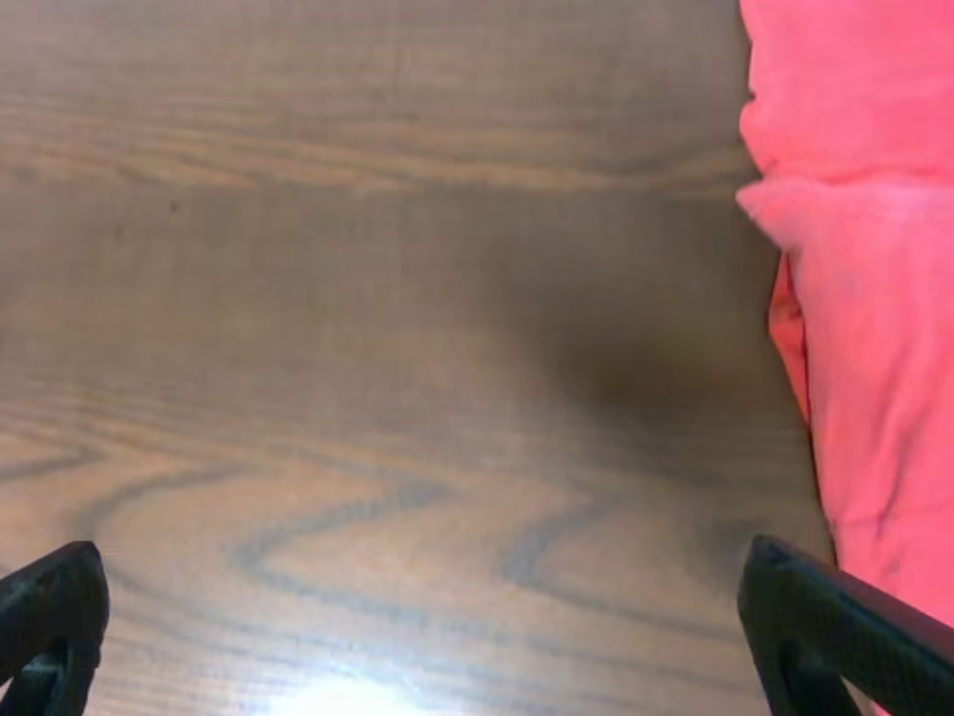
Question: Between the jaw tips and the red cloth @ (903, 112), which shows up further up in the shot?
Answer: The red cloth @ (903, 112).

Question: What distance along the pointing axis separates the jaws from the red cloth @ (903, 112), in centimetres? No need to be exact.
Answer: 31 centimetres.

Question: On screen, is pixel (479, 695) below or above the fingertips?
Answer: Below.

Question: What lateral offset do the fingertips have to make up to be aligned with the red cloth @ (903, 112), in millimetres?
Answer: Right by 269 millimetres.

